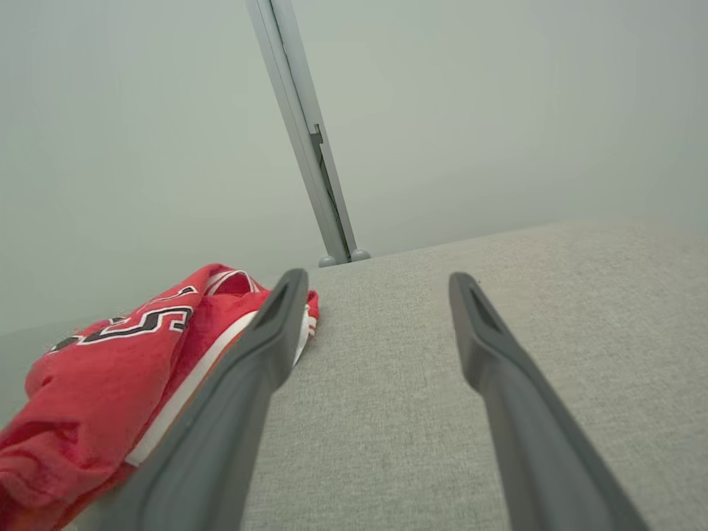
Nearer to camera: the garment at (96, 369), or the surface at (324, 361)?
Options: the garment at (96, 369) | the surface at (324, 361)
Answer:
the garment at (96, 369)
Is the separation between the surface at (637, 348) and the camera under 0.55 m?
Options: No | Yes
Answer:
Yes
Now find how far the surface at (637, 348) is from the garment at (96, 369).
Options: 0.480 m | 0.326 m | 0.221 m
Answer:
0.326 m
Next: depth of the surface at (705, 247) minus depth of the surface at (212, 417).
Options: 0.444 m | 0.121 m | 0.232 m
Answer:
0.232 m
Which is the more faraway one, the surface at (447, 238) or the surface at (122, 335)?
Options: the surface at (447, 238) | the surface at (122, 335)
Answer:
the surface at (447, 238)
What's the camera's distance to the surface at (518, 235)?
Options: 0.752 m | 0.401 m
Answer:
0.401 m
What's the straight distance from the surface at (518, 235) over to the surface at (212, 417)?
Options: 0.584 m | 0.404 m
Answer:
0.404 m
